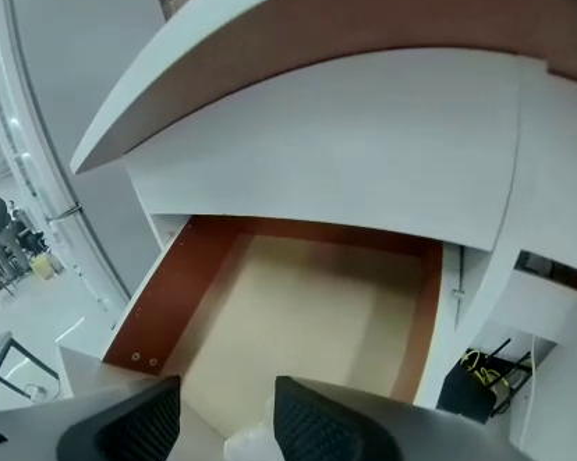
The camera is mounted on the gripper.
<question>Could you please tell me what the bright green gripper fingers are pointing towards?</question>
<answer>The fingers are black, and they point towards the open drawer.</answer>
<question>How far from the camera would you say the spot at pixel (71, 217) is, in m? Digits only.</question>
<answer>0.339</answer>
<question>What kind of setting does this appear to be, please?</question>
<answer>Indoors, at a white furniture unit</answer>
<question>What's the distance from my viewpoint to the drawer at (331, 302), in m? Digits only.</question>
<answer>0.247</answer>
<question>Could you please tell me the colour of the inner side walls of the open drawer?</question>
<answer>Reddish brown</answer>
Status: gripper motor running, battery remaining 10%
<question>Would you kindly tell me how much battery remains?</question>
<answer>10%</answer>
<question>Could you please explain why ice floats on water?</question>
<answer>Ice floats because it is less dense than liquid water.</answer>
